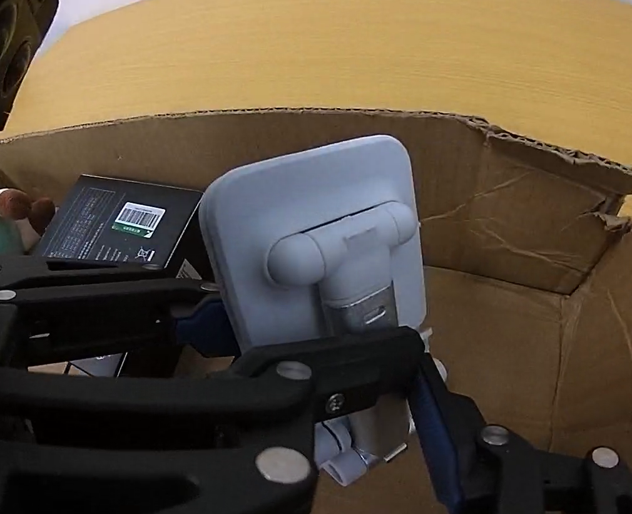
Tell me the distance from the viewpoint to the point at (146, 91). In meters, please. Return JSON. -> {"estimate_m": 0.336}
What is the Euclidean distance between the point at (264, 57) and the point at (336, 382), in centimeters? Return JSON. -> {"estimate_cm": 32.0}
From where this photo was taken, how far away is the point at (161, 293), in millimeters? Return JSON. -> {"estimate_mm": 115}
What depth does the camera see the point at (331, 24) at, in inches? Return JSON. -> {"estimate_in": 13.1}
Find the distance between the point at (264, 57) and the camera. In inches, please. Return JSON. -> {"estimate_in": 12.6}
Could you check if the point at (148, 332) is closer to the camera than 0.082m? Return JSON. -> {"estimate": false}
